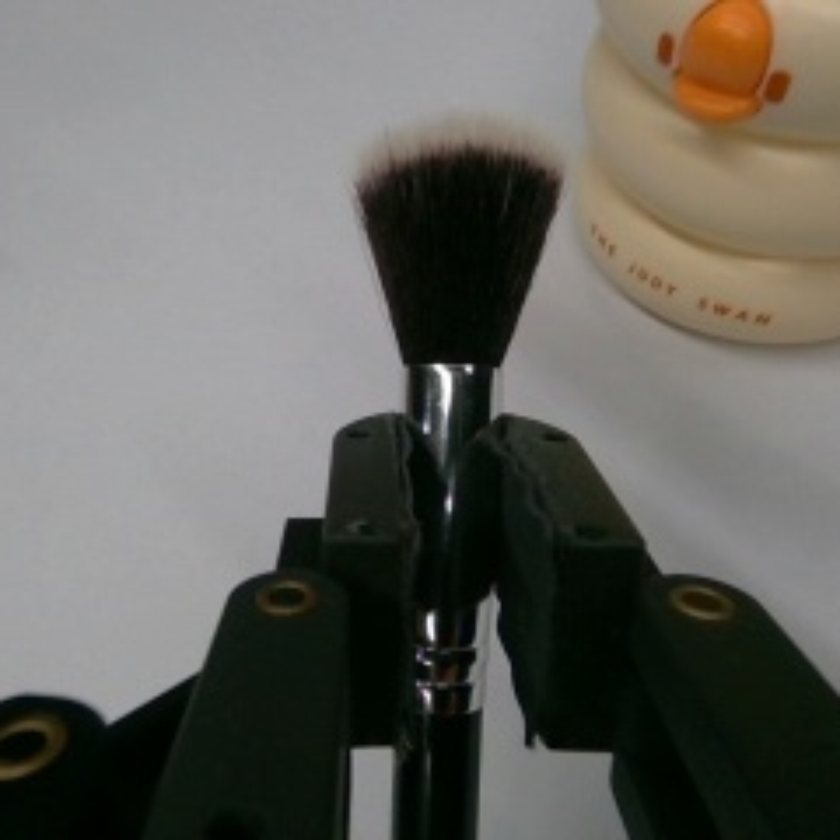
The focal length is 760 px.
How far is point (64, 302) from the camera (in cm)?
26.0
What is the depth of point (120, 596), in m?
0.201
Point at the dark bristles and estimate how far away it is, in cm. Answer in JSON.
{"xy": [460, 239], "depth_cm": 7.9}
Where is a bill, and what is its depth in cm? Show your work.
Location: (726, 54)
Endpoints: (680, 61), (768, 61)
Apparent size = 768 - 680 = 88 px
True size ≈ 1.5 cm
Depth = focal length · true size / apparent size = 760 · 1.5 / 88 = 13.0 cm
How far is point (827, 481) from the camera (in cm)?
18.1
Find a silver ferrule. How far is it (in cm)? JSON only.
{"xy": [446, 421], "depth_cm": 8.4}
